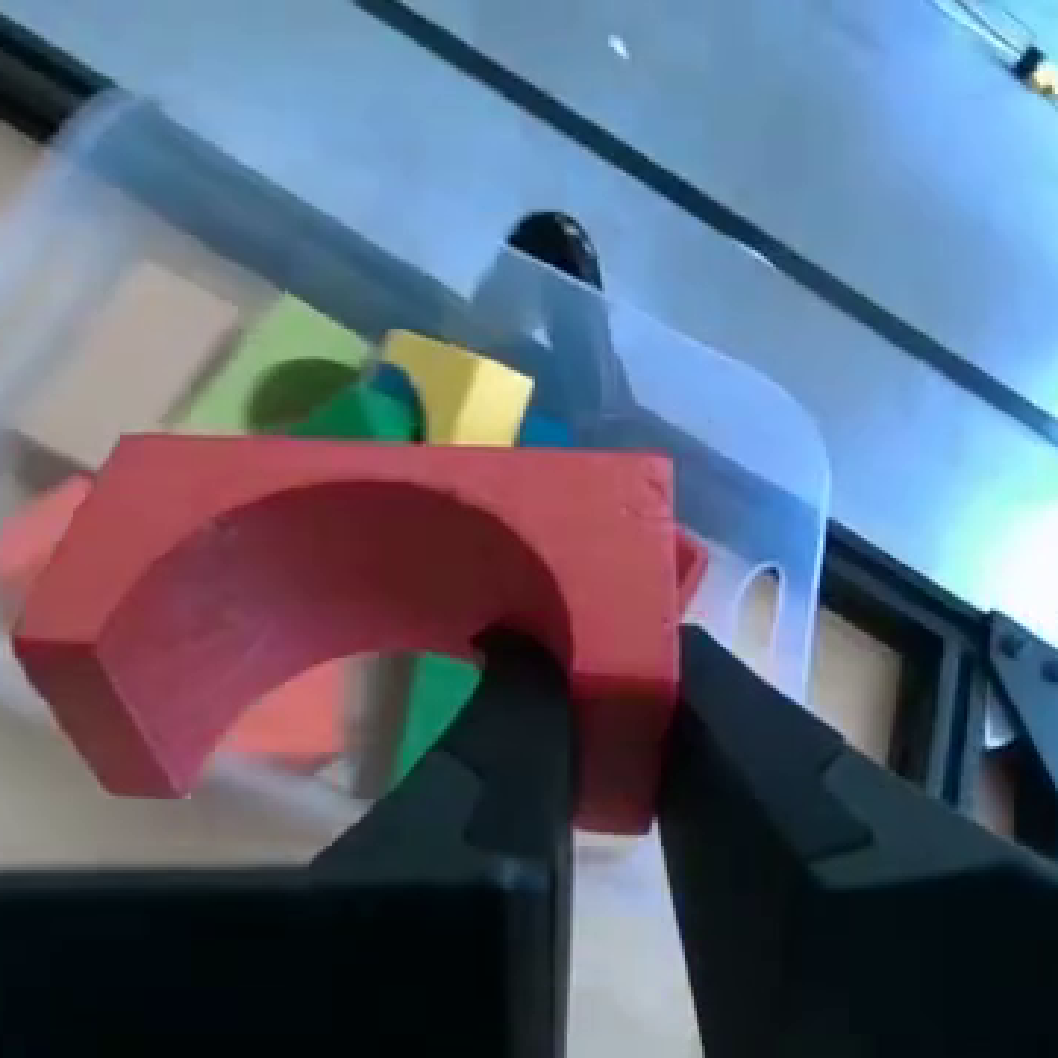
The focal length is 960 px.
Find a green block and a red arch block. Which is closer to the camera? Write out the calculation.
Green block: pixel (295, 362), depth: about 25.0 cm
Red arch block: pixel (268, 556), depth: about 10.8 cm
Compare the depths: 10.8 < 25.0
Answer: red arch block
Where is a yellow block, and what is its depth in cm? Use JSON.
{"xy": [471, 392], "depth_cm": 23.5}
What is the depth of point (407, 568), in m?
0.11
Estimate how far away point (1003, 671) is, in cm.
32.1
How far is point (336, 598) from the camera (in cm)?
11.6
